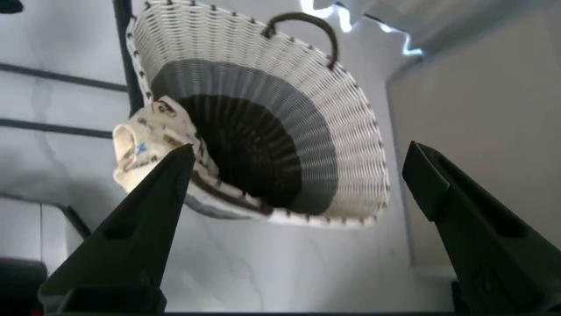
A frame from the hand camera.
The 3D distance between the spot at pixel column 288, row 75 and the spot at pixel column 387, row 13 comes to 0.935 meters.
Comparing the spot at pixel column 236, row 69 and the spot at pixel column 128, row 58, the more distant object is the spot at pixel column 236, row 69.
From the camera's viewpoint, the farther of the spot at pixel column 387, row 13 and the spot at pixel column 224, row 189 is the spot at pixel column 387, row 13.
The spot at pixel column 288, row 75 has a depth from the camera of 0.600 meters.
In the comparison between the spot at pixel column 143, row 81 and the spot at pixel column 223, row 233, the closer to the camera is the spot at pixel column 143, row 81.
